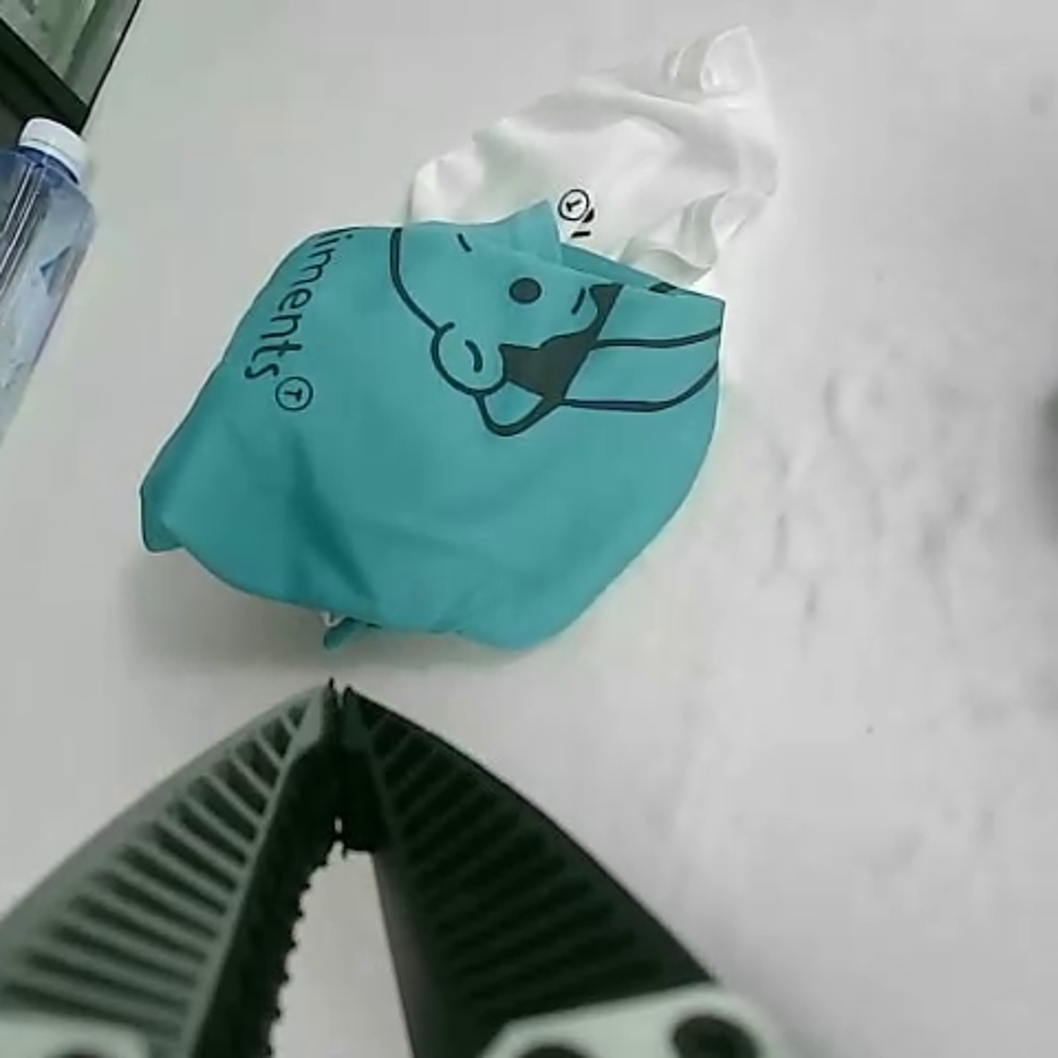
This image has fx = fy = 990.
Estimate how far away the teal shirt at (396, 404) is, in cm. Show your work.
True size: about 15.8 cm
Edges: (243, 319), (646, 542)
Size in pixels = sqrt((646 - 243)^2 + (542 - 319)^2) = 461 px
Distance from the camera = focal length * true size / size in pixels = 990 * 15.8 / 461 = 33.9 cm
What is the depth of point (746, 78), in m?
0.36
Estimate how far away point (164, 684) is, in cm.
38.0
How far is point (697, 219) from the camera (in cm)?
32.9
